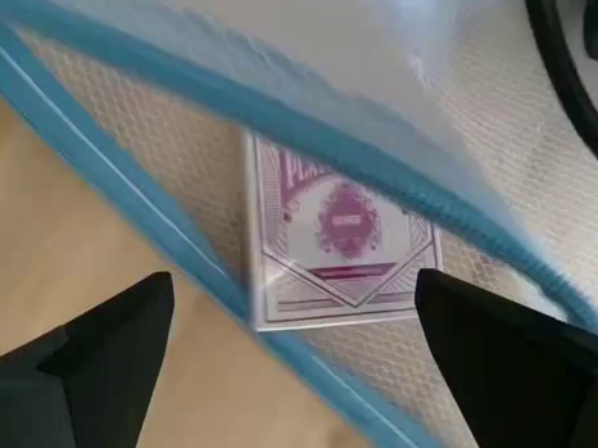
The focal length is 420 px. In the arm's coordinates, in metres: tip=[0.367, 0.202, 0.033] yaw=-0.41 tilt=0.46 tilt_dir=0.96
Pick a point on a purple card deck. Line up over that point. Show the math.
Purple card deck: pixel (341, 236)
Where the gripper would land: (280, 282)
Gap right in the picture ≈ 0.021 m
Gap up in the picture ≈ 0.016 m
Picture right, in the arm's axes = (cos(yaw), sin(yaw)) = (cos(-0.41), sin(-0.41)) = (0.917, -0.399)
Picture up, in the arm's axes = (-sin(yaw), cos(yaw)) = (0.399, 0.917)
Move = gap right × picture right + gap up × picture up = 0.021 × (0.917, -0.399) + 0.016 × (0.399, 0.917) = (0.026, 0.006) m
New position = tip + move = (0.367, 0.202) + (0.026, 0.006) = (0.393, 0.208) m
Length of the move = √(0.026² + 0.006²) = 0.027 m
Lined up before moving (within 0.02 m)? 0.027 ≥ 0.02, so no
